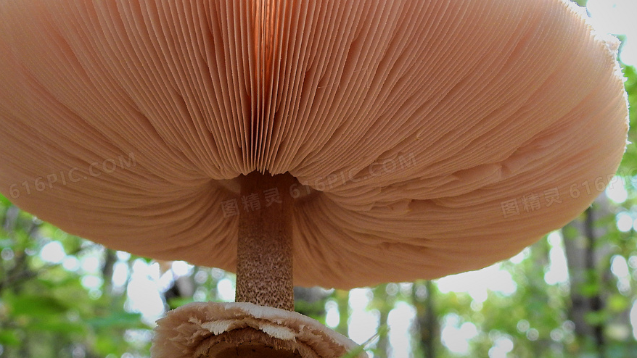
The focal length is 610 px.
**Give the 3D distance separating pixel (188, 117) and the mushroom stem near (265, 240). Roughly is fine. Tell me briefly.**
It's about 5 centimetres.

**Which sits closer to the camera, the mushroom stem or the large mushroom cap, in this frame? Tell me briefly.**
Looks like the large mushroom cap.

**how far is pixel (282, 271) from the large mushroom cap near (281, 82) in real life
Roughly is fine. Tell me briefly.**
~6 centimetres

